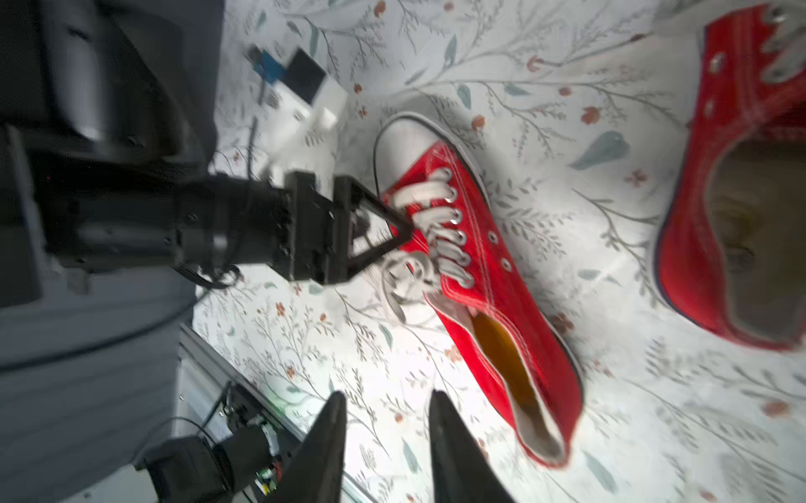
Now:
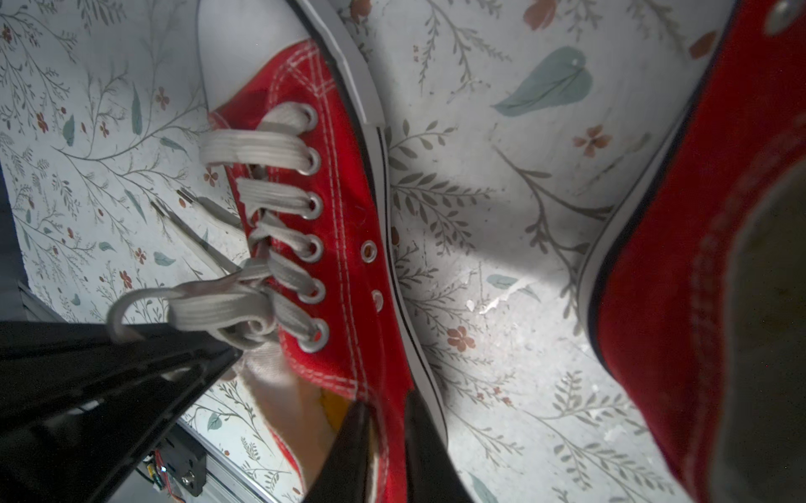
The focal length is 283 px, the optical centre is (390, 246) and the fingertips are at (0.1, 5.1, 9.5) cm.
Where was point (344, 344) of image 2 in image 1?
[482, 286]
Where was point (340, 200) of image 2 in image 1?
[472, 210]
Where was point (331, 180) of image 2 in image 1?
[465, 200]
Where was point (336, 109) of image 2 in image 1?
[460, 168]
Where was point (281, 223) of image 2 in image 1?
[442, 227]
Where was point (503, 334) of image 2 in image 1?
[596, 315]
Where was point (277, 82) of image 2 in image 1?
[429, 161]
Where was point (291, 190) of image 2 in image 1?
[445, 209]
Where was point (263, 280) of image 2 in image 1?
[435, 257]
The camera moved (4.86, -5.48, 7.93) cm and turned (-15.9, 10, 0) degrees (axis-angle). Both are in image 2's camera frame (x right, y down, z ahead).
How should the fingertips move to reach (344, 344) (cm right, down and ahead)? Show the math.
In image 1: (482, 286)
Lens distortion: small
Without the rotation = (482, 286) rotated by (15.9, -10, 0) degrees = (430, 207)
Disparity in y = 207 - 344 = -137 px
Pixels from centre = 207 - 246 = -39 px
Depth = (focal length * move down - pixels from centre * move ahead) / disparity = (283 * (-5.48) - (-39) * 7.93) / (-137) = (-1550.84 - (-309.27)) / (-137) = -1241.57 / (-137) = 9.1 cm
Right of the camera: about -1.5 cm
Down from the camera: about 2.9 cm
Offset = (right, down, depth) - fingertips = (-1.5, 2.9, 9.1) - (0.1, 5.1, 9.5) = (-1.6, -2.2, -0.4) cm
Is that point where the fingertips would close? no
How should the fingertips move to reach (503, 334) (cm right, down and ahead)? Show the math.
In image 1: (596, 315)
Lens distortion: small
Without the rotation = (596, 315) rotated by (15.9, -10, 0) degrees = (524, 232)
Disparity in y = 232 - 334 = -102 px
Pixels from centre = 232 - 246 = -14 px
Depth = (focal length * move down - pixels from centre * move ahead) / disparity = (283 * (-5.48) - (-14) * 7.93) / (-102) = (-1550.84 - (-111.02)) / (-102) = -1439.82 / (-102) = 14.1 cm
Right of the camera: about 5.7 cm
Down from the camera: about 4.1 cm
Offset = (right, down, depth) - fingertips = (5.7, 4.1, 14.1) - (0.1, 5.1, 9.5) = (5.6, -1.0, 4.6) cm
Is that point where the fingertips would close? no
